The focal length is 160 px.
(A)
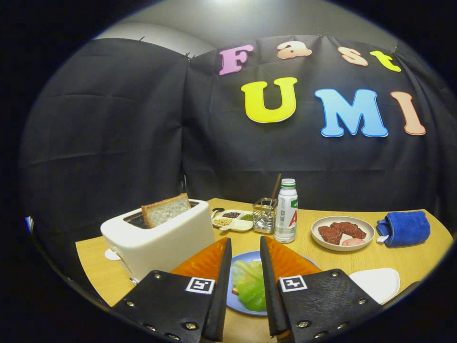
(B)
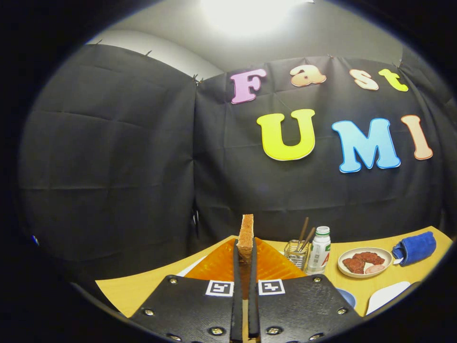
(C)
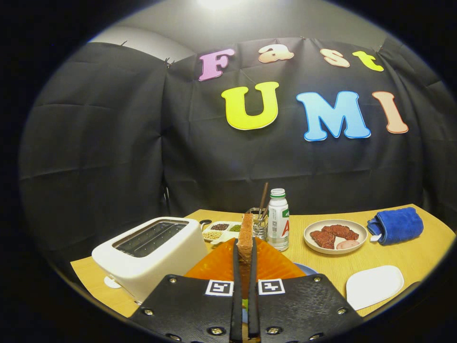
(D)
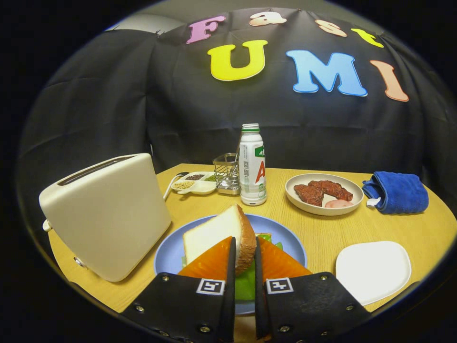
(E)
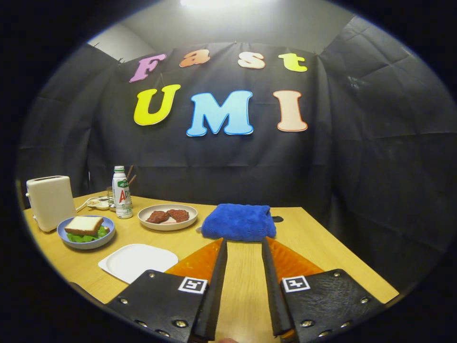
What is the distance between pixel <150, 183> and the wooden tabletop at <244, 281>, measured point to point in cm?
75.2
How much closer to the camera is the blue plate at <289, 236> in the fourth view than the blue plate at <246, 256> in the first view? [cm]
9.1
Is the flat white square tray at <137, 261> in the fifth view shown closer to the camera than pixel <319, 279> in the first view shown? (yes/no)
no
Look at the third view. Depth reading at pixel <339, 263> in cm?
24.2
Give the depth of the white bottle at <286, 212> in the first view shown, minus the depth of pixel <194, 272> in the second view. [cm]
29.2
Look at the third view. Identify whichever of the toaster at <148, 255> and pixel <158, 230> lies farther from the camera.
pixel <158, 230>
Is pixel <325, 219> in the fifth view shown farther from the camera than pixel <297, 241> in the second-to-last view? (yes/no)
yes
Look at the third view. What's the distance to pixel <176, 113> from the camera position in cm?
90.0
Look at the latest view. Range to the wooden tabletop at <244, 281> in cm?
20.1
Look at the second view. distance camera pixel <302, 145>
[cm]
68.7
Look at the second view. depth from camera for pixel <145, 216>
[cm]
70.9
